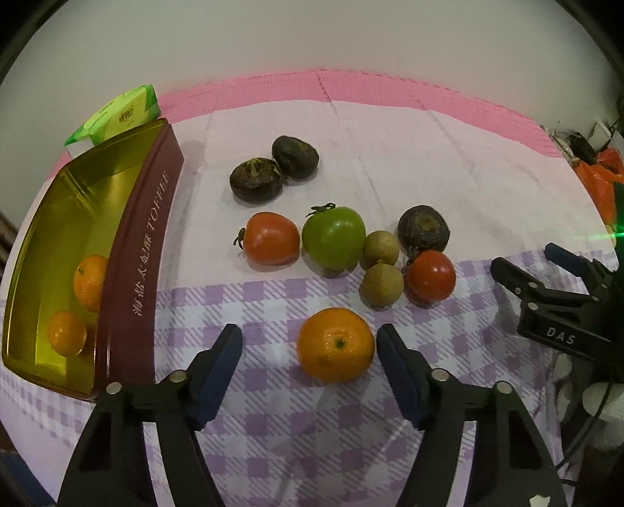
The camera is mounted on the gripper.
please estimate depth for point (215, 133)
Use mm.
225 millimeters

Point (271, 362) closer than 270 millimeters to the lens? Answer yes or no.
yes

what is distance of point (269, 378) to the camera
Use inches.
4.7 inches

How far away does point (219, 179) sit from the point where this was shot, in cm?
18.9 centimeters

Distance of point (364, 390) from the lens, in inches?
4.6 inches

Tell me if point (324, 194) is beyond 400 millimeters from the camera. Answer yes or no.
no

